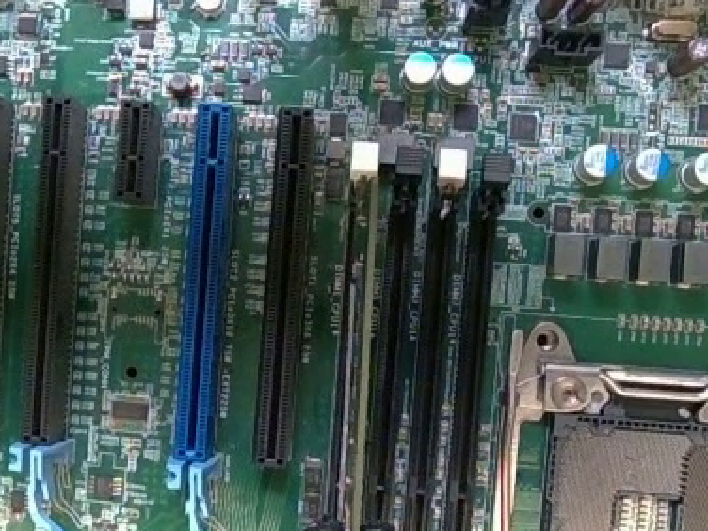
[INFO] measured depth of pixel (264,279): 0.193 m
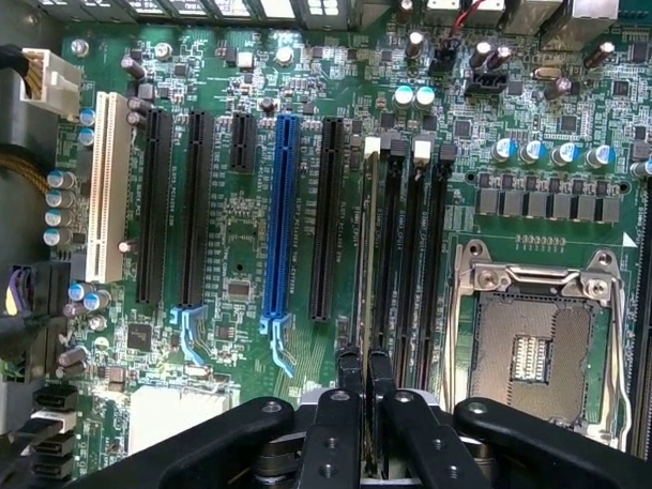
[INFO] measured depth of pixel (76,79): 0.196 m
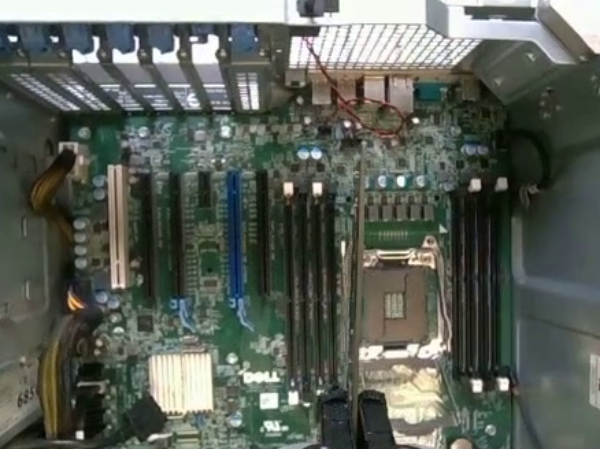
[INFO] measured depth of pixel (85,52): 0.278 m
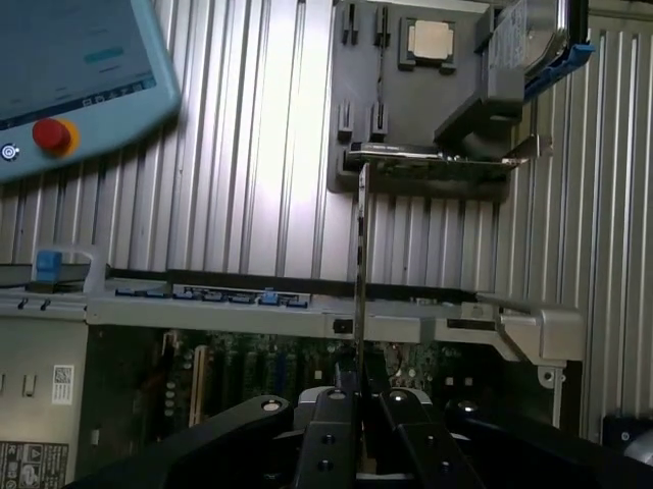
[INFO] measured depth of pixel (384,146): 0.369 m
